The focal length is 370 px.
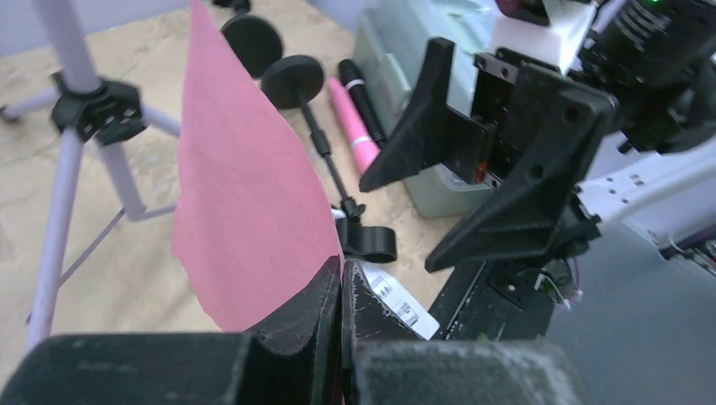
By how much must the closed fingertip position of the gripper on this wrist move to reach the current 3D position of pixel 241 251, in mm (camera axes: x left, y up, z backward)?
(55, 0, -39)

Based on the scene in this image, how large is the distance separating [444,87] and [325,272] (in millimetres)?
192

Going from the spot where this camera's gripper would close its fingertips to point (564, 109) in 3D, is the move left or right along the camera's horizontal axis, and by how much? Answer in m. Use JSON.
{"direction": "right", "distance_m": 0.110}

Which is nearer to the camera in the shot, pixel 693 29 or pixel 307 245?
pixel 307 245

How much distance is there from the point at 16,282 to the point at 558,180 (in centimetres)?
51.7

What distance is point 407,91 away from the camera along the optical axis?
21.85 inches

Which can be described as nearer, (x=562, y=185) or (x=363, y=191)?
(x=562, y=185)

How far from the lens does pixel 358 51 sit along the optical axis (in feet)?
2.333

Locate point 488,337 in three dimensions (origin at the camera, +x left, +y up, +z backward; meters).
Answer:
(-0.176, -0.188, -0.508)

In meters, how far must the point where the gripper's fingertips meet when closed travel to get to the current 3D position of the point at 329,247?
0.011

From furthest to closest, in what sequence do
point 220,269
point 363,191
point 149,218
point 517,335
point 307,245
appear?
point 517,335 → point 149,218 → point 363,191 → point 220,269 → point 307,245

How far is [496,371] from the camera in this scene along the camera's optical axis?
0.031 metres

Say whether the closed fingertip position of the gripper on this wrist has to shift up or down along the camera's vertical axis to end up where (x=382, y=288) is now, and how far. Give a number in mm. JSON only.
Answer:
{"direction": "down", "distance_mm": 92}

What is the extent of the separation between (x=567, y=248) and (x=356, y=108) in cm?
41.0

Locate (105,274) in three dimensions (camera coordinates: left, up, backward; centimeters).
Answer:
(29.2, -8.1, -41.0)

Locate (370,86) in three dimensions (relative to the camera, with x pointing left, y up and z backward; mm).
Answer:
(-14, 217, -674)

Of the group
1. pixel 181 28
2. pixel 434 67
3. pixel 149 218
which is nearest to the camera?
pixel 434 67

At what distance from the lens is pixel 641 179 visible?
46.0 cm

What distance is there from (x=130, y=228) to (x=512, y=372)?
513 millimetres

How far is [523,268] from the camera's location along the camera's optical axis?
0.585 m

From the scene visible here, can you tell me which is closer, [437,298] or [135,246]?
[135,246]

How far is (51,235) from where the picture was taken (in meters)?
0.269

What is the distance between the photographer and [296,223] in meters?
0.165

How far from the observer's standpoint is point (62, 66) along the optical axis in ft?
0.786

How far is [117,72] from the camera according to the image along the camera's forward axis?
1.874 ft

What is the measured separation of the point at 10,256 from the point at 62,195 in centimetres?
21.5

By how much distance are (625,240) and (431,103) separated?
2.192ft
